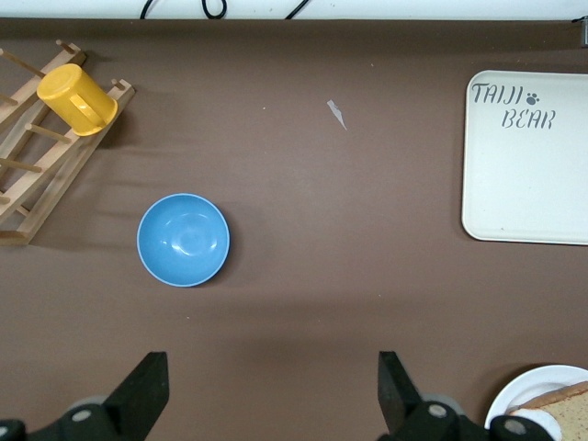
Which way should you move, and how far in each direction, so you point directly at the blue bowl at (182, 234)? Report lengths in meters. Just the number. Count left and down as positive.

0.167, -0.013

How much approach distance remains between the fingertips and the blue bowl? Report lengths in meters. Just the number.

0.388

